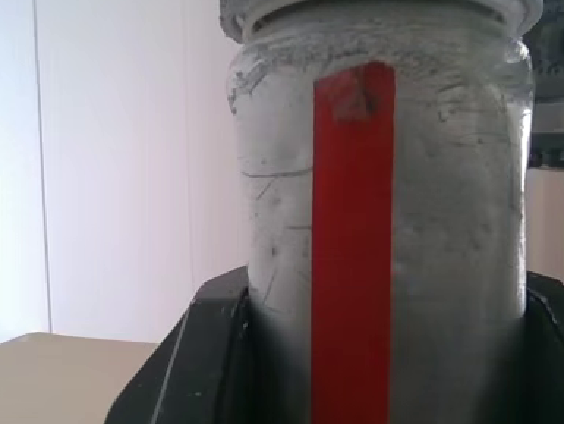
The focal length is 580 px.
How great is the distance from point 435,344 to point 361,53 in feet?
0.113

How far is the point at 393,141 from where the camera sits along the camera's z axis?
6.5 centimetres

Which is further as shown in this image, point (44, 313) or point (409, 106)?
point (44, 313)

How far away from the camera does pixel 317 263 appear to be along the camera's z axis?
0.220ft

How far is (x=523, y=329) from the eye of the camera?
0.238 feet

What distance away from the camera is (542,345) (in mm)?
69

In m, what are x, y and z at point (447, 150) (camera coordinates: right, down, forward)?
(0.019, -0.007, 0.066)

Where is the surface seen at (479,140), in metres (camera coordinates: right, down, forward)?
(0.023, -0.008, 0.066)

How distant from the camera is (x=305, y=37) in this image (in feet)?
0.224

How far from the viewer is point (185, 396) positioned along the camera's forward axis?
62 mm

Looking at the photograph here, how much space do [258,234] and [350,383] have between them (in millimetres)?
22

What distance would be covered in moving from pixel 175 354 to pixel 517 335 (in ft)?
0.141

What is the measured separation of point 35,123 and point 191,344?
0.839 metres

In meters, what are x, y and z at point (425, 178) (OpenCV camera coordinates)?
(0.016, -0.004, 0.065)

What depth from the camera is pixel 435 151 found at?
65mm

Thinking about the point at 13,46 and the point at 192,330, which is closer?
the point at 192,330

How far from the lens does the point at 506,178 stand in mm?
68

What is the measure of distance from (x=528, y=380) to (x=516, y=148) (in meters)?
0.030

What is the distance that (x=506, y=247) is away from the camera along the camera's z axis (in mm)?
68
